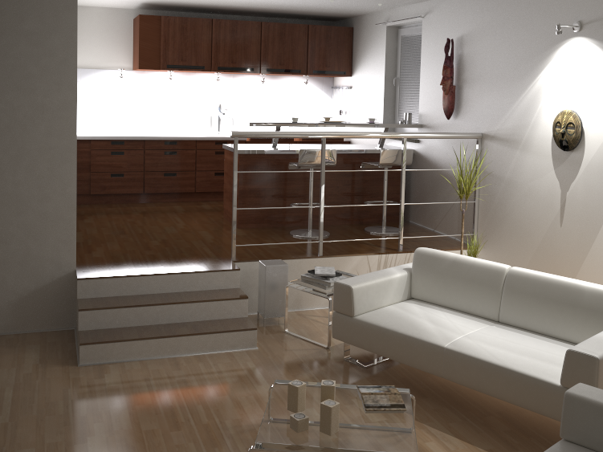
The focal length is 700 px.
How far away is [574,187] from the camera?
5.25 meters

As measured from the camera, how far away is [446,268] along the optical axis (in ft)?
16.0

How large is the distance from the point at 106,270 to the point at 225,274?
0.89m

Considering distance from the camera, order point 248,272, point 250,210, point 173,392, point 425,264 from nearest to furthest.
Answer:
point 173,392, point 425,264, point 248,272, point 250,210

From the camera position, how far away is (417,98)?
7.68 m

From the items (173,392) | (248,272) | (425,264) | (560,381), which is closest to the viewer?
(560,381)

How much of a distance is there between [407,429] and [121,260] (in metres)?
2.99

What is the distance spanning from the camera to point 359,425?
137 inches

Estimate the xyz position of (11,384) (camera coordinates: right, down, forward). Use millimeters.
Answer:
(-1770, 955, 4427)

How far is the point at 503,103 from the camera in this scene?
599cm

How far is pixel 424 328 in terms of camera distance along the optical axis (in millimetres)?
4436

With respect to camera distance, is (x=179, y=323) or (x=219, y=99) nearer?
(x=179, y=323)

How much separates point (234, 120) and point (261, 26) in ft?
4.45

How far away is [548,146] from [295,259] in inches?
87.6

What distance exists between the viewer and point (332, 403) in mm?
3397

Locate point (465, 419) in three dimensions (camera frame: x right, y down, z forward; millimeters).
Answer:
(929, 1085, 4160)

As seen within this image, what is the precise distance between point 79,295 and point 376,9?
4742 millimetres

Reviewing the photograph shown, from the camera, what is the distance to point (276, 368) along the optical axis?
15.7 ft

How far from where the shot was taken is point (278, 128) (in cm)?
694

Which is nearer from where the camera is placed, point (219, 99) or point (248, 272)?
point (248, 272)

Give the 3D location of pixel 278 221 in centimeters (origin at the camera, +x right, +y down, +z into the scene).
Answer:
(-24, -5, 718)

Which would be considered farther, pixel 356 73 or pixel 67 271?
pixel 356 73

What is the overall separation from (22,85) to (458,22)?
397 centimetres
